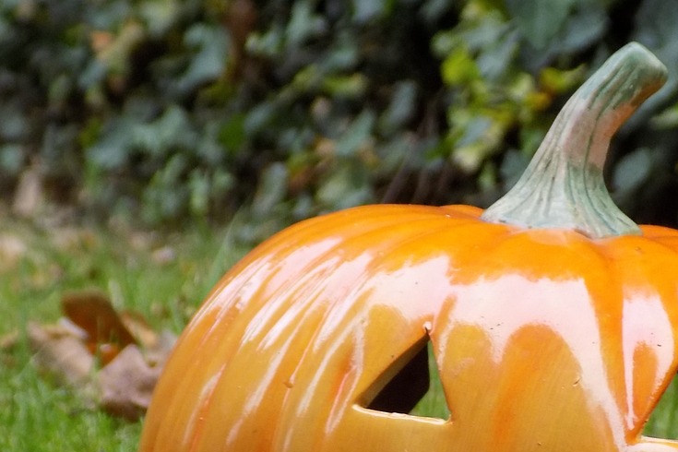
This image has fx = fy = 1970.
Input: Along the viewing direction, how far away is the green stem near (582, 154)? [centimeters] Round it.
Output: 62 centimeters
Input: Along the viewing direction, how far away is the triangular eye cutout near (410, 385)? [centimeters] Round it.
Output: 65 centimeters
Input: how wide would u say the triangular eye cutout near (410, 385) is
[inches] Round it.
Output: 1 inch
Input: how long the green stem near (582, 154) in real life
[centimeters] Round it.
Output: 6 centimeters
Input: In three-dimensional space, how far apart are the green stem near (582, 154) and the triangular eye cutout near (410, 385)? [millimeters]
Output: 96 millimeters
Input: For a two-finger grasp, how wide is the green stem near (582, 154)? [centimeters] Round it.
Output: 4 centimeters
